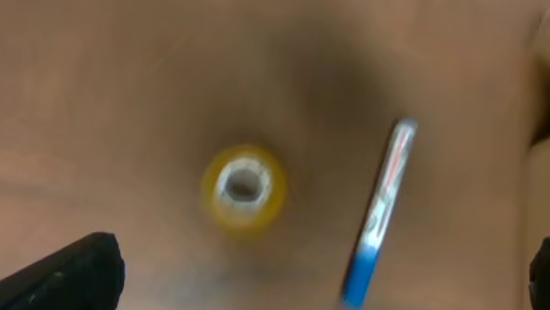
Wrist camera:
**Question:** How wide must the gripper open to fit around the yellow tape roll at (243, 178)?
1: 6 centimetres
2: 9 centimetres
**Answer:** 1

**Question:** Depth of the yellow tape roll at (243, 178) from the viewer?
1: 46 centimetres
2: 31 centimetres
3: 68 centimetres
**Answer:** 2

